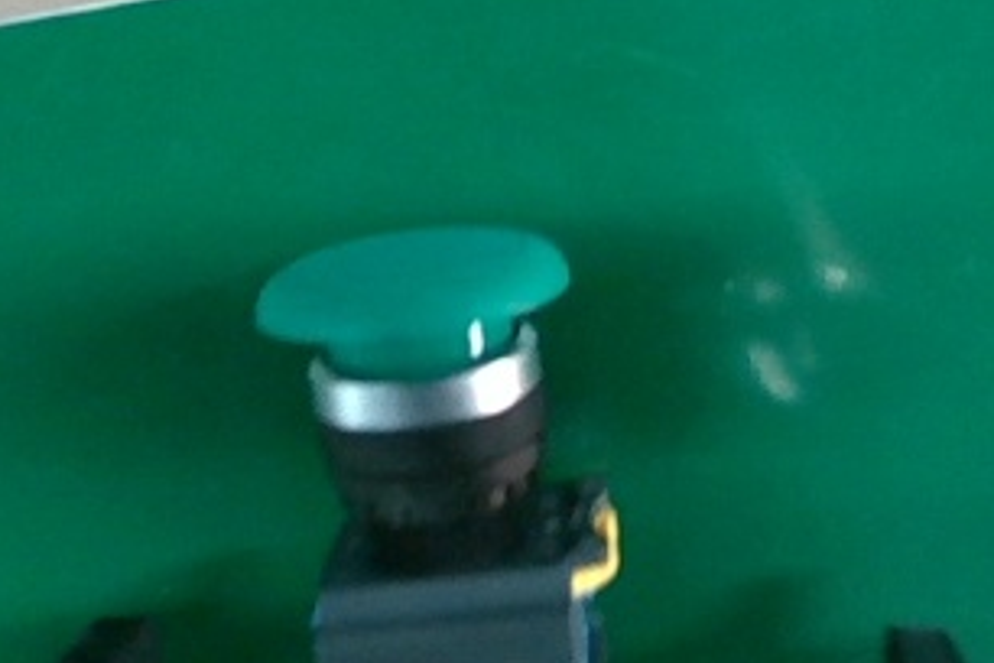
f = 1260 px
From where the picture was taken, the green-capped button is about 15.5 cm away.
The overall length of the green-capped button works out to 3.7 cm.
The range from the camera to the green tray is 17.3 cm.
